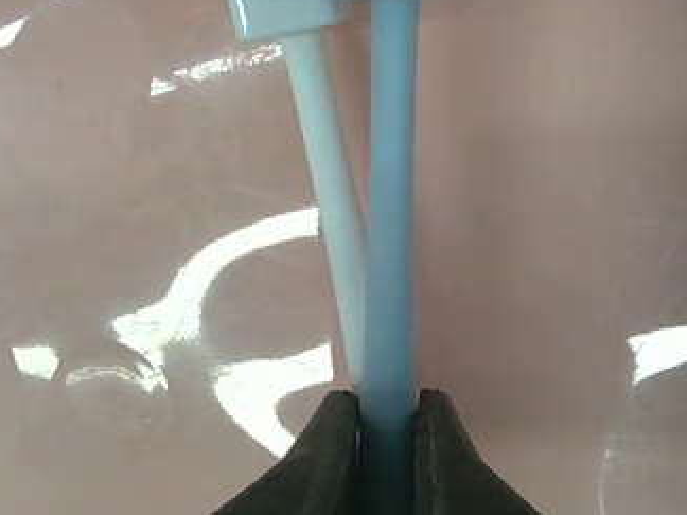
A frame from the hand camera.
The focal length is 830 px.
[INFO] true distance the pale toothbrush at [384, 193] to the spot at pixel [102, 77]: 6 cm.
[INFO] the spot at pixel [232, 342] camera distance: 16 cm.
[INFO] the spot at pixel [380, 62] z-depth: 11 cm.
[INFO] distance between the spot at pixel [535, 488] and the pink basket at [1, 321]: 11 cm.
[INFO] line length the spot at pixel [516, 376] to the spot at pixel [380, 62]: 7 cm.
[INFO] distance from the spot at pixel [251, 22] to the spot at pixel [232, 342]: 6 cm.
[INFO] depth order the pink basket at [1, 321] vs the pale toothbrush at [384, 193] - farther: The pink basket.
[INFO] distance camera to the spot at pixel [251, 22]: 13 cm.
